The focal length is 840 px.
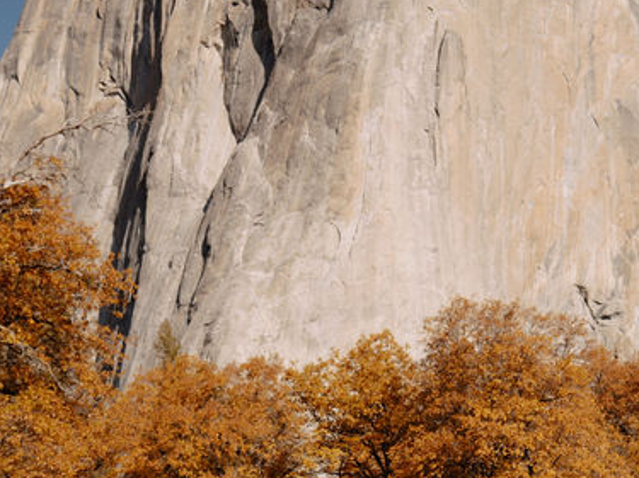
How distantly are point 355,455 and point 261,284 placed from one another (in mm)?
44618

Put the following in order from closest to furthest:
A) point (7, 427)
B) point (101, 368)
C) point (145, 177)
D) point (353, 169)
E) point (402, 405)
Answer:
point (7, 427)
point (101, 368)
point (402, 405)
point (353, 169)
point (145, 177)

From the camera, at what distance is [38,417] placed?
1600 centimetres

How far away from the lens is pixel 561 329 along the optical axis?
84.3 ft

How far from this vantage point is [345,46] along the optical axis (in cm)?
7539

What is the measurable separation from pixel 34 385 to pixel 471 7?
6882cm

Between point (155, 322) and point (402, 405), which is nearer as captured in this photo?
point (402, 405)

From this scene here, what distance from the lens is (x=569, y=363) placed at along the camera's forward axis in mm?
23018

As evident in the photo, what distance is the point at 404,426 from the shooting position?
75.1 feet

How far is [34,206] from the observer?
1757 centimetres

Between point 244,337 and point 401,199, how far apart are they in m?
17.5

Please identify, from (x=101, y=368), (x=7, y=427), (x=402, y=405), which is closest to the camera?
(x=7, y=427)

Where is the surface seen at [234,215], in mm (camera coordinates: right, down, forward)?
(-6620, -2005, 72922)

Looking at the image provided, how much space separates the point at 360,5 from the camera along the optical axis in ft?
252

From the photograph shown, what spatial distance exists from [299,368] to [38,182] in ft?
144

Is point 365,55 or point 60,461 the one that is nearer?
point 60,461

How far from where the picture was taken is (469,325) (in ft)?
79.9

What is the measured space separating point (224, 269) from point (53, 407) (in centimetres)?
5337

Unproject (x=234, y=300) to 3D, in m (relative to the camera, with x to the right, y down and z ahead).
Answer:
(-6.06, 4.72, 66.86)

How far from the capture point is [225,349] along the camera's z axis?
64085mm

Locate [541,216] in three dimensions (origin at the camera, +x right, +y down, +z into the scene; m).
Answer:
(21.01, -2.08, 76.49)

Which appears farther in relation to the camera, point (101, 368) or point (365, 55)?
point (365, 55)

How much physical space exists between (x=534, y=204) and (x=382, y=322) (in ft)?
67.2
